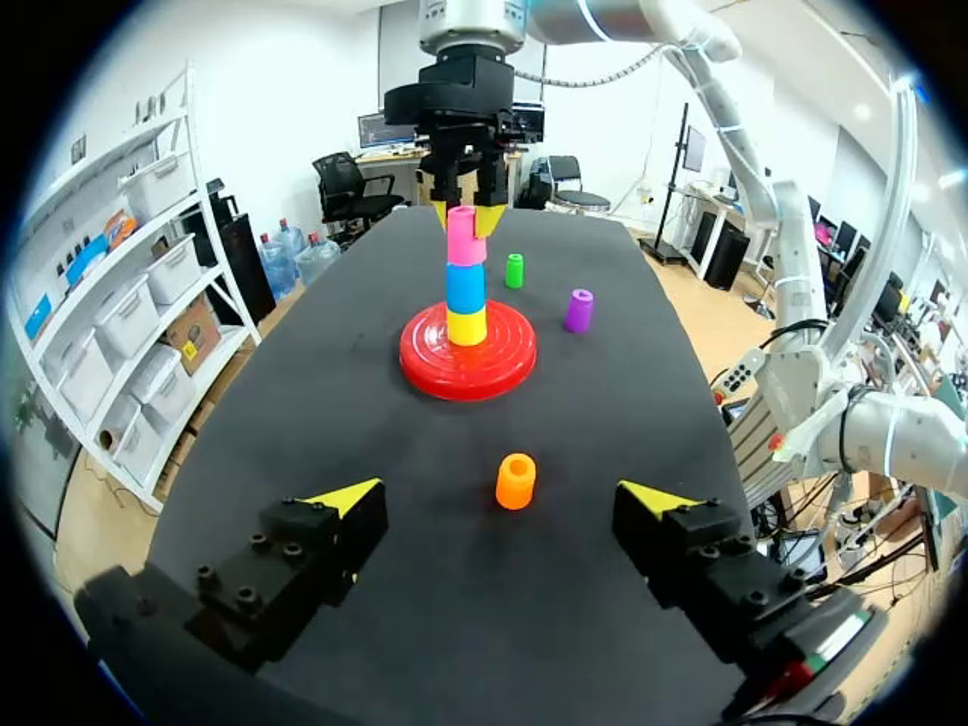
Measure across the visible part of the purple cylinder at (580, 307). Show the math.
True size ≈ 6.2 cm
Edges: (575, 331), (585, 288)
Size in pixels = √((585 - 575)² + (331 - 288)²) = 44 px
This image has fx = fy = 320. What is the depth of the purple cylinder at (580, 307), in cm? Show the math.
Distance from the camera = focal length · true size / size in pixels = 320 · 6.2 / 44 = 45.1 cm
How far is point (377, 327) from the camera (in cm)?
43.7
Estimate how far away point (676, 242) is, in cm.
214.3
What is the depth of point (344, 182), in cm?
173.5
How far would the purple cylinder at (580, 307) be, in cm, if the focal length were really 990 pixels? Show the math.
Distance from the camera = focal length · true size / size in pixels = 990 · 6.2 / 44 = 139.5 cm
